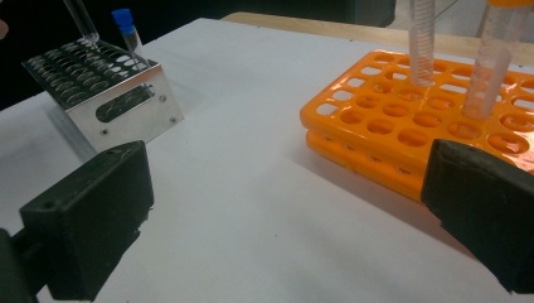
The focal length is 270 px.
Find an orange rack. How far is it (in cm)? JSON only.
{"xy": [375, 119], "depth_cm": 19.9}
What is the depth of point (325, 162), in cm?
24.4
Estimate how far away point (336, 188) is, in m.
0.221
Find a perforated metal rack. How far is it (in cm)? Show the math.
Location: (112, 92)
Edges: (71, 117), (138, 59)
Apparent span = sqrt((138 - 71)**2 + (117 - 59)**2) = 89 px
Physical span ~ 9.2 cm
Distance from the camera = focal length * physical span / apparent span = 270 * 9.2 / 89 = 27.9 cm
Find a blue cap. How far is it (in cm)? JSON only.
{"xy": [122, 18], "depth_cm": 26.2}
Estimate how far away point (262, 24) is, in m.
0.586
